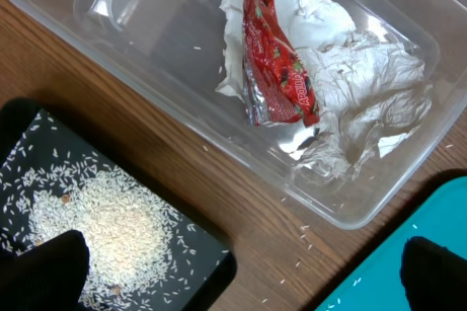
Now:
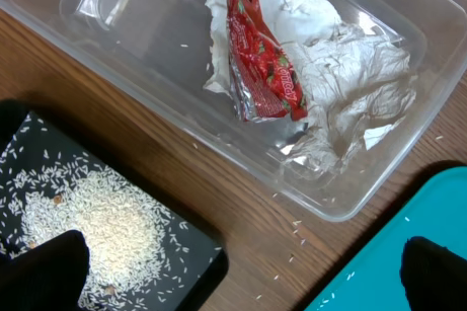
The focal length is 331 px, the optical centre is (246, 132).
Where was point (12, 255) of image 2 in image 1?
[18, 253]
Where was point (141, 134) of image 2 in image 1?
[151, 135]
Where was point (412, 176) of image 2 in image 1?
[421, 184]
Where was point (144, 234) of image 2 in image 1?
[151, 235]
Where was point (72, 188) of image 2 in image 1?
[80, 188]
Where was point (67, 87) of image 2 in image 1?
[78, 86]
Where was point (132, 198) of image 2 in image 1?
[140, 198]
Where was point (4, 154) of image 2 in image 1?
[13, 152]
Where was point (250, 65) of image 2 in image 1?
[265, 69]
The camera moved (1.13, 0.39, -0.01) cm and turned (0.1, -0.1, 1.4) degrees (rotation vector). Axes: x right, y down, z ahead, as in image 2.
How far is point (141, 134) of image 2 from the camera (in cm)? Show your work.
Match in image 1: (151, 135)
Lens distortion: small
Without the rotation = (151, 135) rotated by (-0.1, 0.1, -1.4) degrees = (152, 138)
Disparity in x = 152 - 141 = 11 px
Pixels from centre = 152 - 246 = -94 px
Depth = (focal length * move right - pixels from centre * move ahead) / disparity = (331 * 1.13 - (-94) * (-0.01)) / 11 = (374.03 - 0.94) / 11 = 373.09 / 11 = 33.9 cm
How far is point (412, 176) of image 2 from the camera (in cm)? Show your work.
Match in image 1: (421, 184)
Lens distortion: small
Without the rotation = (421, 184) rotated by (-0.1, 0.1, -1.4) degrees = (423, 180)
Disparity in x = 423 - 412 = 11 px
Pixels from centre = 423 - 246 = 177 px
Depth = (focal length * move right - pixels from centre * move ahead) / disparity = (331 * 1.13 - 177 * (-0.01)) / 11 = (374.03 - (-1.77)) / 11 = 375.8 / 11 = 34.2 cm
